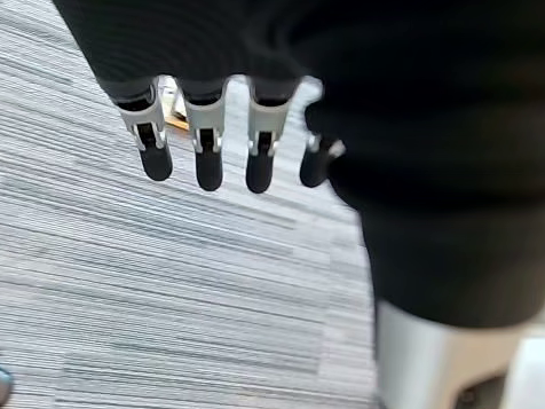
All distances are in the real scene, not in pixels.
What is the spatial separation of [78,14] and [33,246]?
1.748 ft

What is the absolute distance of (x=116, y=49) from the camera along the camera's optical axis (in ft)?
0.280

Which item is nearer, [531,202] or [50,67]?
[531,202]

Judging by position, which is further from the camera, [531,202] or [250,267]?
[250,267]

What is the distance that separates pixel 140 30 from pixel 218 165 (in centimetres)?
12.8

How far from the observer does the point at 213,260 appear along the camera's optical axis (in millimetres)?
605

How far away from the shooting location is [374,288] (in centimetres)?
6.3

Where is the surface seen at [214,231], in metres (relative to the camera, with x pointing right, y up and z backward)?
(-0.100, -0.048, -0.616)

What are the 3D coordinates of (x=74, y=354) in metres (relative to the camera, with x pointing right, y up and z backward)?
(-0.285, -0.216, -0.493)

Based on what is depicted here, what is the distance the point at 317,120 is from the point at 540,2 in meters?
0.033

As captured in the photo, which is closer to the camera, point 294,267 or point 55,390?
point 55,390

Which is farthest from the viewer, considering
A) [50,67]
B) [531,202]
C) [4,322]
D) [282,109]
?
[50,67]

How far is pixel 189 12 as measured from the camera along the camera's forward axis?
0.069 metres

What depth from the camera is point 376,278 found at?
0.063 metres

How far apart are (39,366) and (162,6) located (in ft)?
1.865

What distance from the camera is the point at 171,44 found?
0.259 feet

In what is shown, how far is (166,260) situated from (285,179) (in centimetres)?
26.8

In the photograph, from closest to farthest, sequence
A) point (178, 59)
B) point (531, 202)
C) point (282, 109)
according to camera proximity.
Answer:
point (531, 202), point (178, 59), point (282, 109)

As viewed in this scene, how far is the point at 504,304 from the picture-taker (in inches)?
2.02

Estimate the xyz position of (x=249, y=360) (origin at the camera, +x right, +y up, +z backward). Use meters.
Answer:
(-0.041, -0.269, -0.593)

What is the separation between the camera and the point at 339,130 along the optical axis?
63 millimetres

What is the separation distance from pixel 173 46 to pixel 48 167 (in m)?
0.551

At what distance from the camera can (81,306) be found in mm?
510
